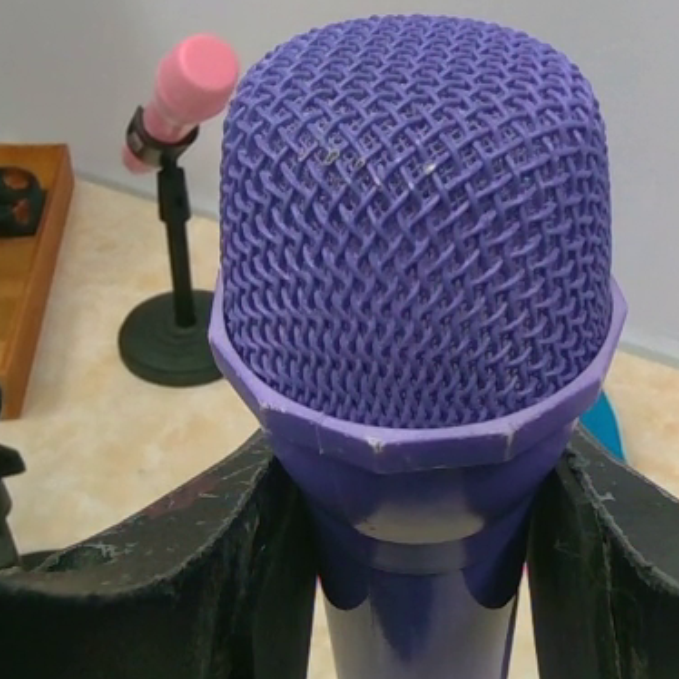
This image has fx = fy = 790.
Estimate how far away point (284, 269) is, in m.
0.08
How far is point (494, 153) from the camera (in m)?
0.08
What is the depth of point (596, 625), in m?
0.07
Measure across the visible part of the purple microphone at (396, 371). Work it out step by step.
True span ≈ 4.3 cm
Edge pixels: (224, 371), (605, 371)
Apparent span = 605 − 224 = 381 px
